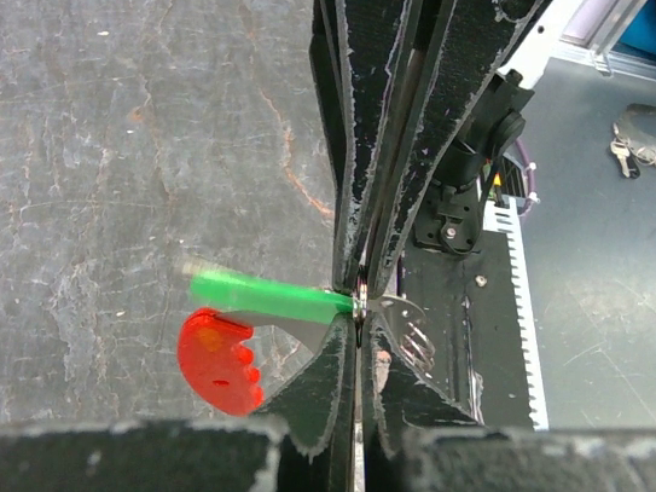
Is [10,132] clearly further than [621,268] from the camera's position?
No

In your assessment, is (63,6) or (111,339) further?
(63,6)

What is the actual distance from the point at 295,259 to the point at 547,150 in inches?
13.52

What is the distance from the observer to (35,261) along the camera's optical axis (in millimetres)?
430

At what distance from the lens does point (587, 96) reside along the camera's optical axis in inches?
26.69

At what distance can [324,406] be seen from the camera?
0.268 ft

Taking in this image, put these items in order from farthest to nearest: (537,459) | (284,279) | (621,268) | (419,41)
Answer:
(621,268) > (284,279) > (419,41) > (537,459)

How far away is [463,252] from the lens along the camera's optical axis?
49.6 centimetres

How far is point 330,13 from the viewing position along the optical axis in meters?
0.133

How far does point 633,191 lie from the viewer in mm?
593

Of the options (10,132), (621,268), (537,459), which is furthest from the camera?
(621,268)

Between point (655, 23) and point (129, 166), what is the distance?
2.332 feet

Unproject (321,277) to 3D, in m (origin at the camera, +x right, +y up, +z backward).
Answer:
(-0.005, -0.028, -0.465)

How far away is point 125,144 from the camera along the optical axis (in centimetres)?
50.6

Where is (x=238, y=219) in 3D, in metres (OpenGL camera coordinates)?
(-0.080, 0.024, -0.482)

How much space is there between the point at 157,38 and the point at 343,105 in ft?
1.784

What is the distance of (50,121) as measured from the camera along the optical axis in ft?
1.657

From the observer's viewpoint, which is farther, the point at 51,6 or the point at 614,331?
the point at 51,6

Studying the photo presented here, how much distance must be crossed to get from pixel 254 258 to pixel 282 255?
2.4cm

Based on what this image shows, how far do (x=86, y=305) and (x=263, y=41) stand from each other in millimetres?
367

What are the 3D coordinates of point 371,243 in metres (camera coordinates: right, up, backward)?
(0.011, 0.001, -0.132)

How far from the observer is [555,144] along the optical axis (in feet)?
2.010

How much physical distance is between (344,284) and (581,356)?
0.409m
